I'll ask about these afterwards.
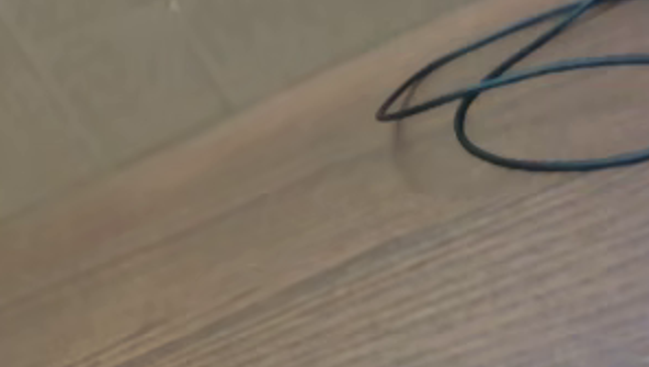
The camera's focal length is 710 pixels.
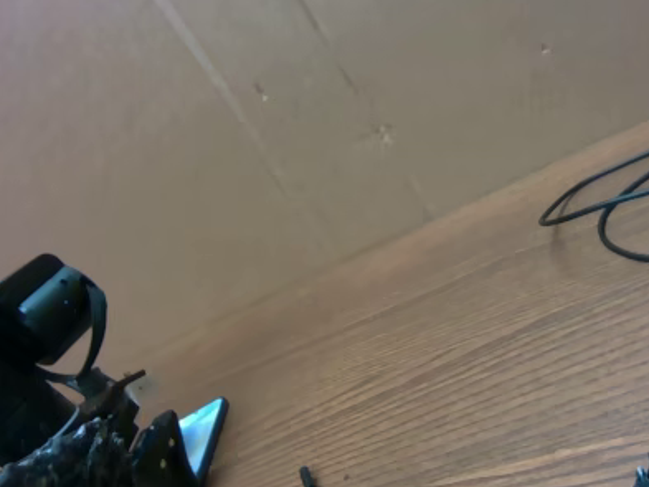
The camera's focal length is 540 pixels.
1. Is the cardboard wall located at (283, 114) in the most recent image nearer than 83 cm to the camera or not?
Yes
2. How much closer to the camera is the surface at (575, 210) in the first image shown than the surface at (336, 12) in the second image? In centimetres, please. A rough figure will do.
20 cm
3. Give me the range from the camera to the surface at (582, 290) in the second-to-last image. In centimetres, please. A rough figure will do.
About 33 cm
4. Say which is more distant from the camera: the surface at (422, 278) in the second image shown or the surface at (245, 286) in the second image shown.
The surface at (245, 286) in the second image shown
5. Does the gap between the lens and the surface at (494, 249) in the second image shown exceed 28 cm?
Yes
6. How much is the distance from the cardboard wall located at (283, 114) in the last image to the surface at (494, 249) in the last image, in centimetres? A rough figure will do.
About 30 cm
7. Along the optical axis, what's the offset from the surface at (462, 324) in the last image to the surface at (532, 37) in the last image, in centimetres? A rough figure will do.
About 9 cm
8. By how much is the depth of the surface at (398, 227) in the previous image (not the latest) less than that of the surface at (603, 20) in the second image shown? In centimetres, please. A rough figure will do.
8 cm
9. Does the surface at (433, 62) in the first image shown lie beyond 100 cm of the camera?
No
